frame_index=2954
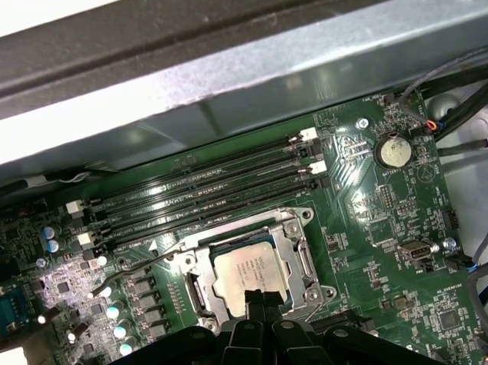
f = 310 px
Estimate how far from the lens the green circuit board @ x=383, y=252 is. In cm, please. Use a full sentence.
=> The z-distance from the camera to the green circuit board @ x=383, y=252 is 20.3 cm.
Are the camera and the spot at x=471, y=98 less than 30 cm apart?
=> yes
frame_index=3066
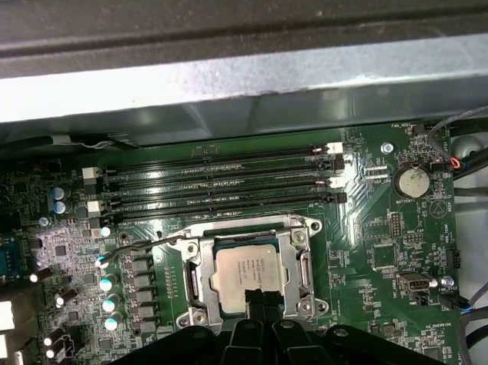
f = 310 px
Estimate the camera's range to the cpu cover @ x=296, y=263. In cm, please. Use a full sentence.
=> By my estimate, the cpu cover @ x=296, y=263 is 19.6 cm from the camera.
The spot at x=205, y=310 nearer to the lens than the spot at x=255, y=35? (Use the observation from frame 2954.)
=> no
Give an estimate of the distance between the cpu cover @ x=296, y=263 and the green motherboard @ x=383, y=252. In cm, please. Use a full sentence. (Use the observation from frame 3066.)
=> The direct distance between the cpu cover @ x=296, y=263 and the green motherboard @ x=383, y=252 works out to 6.1 cm.
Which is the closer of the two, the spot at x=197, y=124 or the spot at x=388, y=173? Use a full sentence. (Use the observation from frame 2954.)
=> Of the spot at x=197, y=124 and the spot at x=388, y=173, the one in front from the camera's view is the spot at x=197, y=124.
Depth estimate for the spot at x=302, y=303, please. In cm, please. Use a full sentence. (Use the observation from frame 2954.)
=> The range from the camera to the spot at x=302, y=303 is 19.7 cm.
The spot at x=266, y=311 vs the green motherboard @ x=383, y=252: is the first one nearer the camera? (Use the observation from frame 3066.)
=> yes
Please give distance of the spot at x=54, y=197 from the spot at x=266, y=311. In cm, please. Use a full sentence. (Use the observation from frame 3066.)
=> The distance from the spot at x=54, y=197 to the spot at x=266, y=311 is 15.0 cm.
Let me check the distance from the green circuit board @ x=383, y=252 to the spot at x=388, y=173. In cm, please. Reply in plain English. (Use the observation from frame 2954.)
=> Straight-line distance, the green circuit board @ x=383, y=252 to the spot at x=388, y=173: 5.3 cm.
